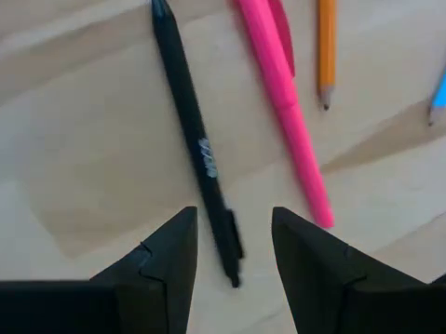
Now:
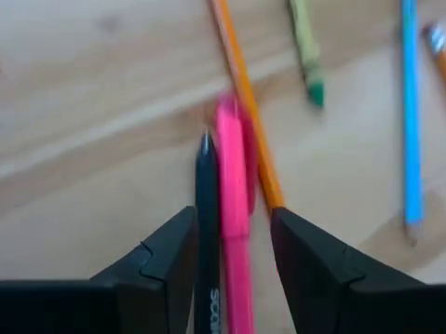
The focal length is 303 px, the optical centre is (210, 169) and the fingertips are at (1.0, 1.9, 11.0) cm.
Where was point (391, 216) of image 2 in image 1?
[420, 99]
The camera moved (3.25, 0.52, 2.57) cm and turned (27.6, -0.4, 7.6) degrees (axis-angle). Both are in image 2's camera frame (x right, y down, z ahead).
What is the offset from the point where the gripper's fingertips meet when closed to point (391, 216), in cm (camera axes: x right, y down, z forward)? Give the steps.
In image 1: (420, 99)
Lens distortion: small
With the camera's turn undone = (420, 99) rotated by (-27.6, 0.4, -7.6) degrees = (419, 220)
Disparity in x = 419 − 391 = 28 px
Pixels from centre = 419 − 210 = 209 px
Depth = (focal length × move right − pixels from centre × move ahead) ÷ disparity = (303 × 3.25 − 209 × 2.57) ÷ 28 = (984.75 − 537.13) ÷ 28 = 447.62 ÷ 28 = 16.0 cm
Right of the camera = (x − centre x) × depth ÷ focal length = (391 − 210) × 16.0 ÷ 303 = 9.6 cm
Down from the camera = (y − centre y) × depth ÷ focal length = (216 − 169) × 16.0 ÷ 303 = 2.5 cm
Offset = (right, down, depth) − fingertips = (9.6, 2.5, 16.0) − (1.0, 1.9, 11.0) = (8.6, 0.6, 5.0) cm
Between the fingers? no
